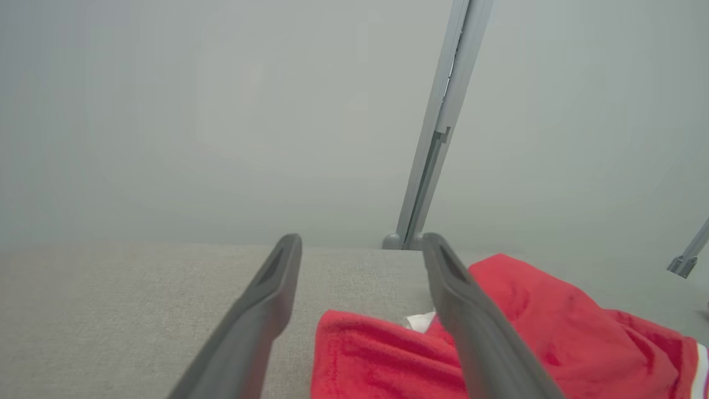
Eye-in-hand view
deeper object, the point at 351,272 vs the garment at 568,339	the point at 351,272
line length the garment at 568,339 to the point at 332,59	20in
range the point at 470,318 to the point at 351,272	11in
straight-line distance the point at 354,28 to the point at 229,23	8in
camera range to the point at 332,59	21in
